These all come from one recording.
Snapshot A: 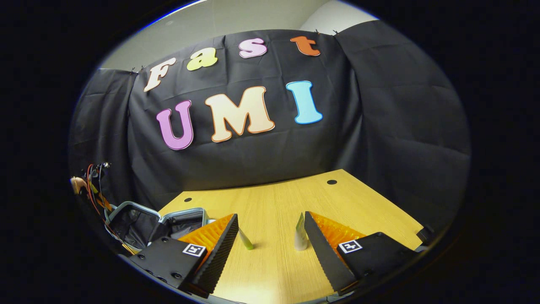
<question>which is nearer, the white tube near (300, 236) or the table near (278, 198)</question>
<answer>The white tube</answer>
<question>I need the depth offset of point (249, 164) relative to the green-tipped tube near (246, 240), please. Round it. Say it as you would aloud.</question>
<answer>Fifty centimetres</answer>
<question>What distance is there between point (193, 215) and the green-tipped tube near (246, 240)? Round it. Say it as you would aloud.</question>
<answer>Thirty centimetres</answer>
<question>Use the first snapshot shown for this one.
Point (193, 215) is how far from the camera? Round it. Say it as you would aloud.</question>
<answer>Forty-seven centimetres</answer>
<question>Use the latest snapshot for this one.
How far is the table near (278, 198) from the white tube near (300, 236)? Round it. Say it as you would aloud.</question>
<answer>Thirty-eight centimetres</answer>
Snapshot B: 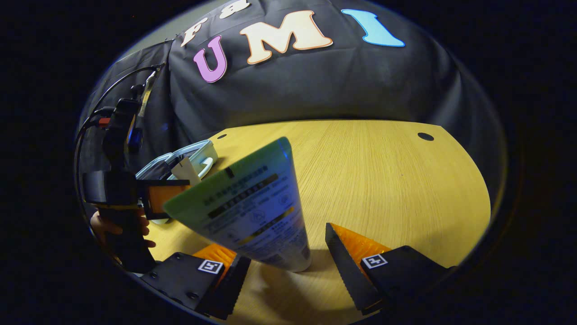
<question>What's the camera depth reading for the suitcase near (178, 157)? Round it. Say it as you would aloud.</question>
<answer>Forty-six centimetres</answer>
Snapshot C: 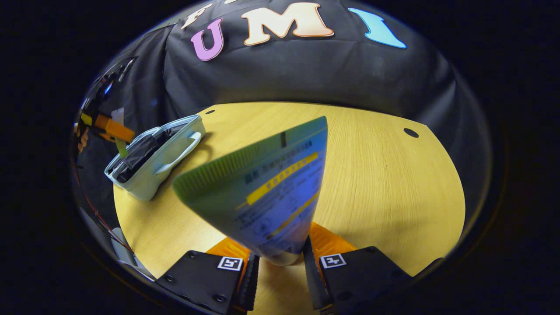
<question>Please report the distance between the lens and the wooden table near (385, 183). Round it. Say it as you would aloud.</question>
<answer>Twenty centimetres</answer>
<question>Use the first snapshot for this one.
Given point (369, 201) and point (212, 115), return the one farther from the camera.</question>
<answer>Point (212, 115)</answer>
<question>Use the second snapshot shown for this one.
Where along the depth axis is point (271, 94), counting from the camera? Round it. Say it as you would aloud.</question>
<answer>Fifty-nine centimetres</answer>
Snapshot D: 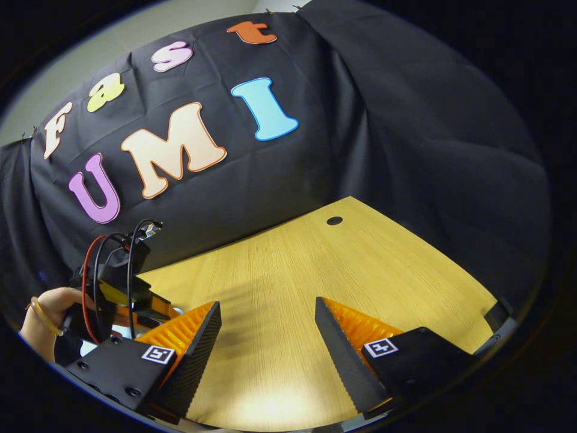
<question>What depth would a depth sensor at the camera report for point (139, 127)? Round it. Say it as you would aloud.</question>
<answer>Fifty-four centimetres</answer>
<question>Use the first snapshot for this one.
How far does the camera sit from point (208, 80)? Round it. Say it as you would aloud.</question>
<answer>Seventy-one centimetres</answer>
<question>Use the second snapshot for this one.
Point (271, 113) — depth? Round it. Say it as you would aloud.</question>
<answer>Sixty-six centimetres</answer>
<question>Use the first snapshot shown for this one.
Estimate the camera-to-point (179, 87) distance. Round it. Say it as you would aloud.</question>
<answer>Sixty-nine centimetres</answer>
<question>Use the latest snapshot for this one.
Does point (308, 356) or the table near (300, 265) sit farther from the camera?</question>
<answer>The table near (300, 265)</answer>
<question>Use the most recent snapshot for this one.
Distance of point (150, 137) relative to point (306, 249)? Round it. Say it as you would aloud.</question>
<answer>Seventy-eight centimetres</answer>
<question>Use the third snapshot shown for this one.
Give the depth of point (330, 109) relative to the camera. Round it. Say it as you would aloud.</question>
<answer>Fifty centimetres</answer>
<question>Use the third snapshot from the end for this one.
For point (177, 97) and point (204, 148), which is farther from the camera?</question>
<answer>Point (177, 97)</answer>
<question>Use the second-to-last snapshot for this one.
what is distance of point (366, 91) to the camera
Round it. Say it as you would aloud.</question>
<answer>Forty-three centimetres</answer>
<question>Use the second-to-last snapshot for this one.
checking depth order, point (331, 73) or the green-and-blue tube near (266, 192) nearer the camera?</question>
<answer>The green-and-blue tube near (266, 192)</answer>
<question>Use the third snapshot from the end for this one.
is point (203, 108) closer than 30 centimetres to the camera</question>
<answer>No</answer>
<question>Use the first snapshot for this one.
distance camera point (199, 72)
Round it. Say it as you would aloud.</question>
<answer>Sixty-nine centimetres</answer>
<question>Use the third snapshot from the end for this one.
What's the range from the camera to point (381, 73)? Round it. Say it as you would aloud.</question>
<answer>Thirty-six centimetres</answer>
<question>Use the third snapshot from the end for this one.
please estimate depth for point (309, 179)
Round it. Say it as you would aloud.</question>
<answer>Twenty-eight centimetres</answer>
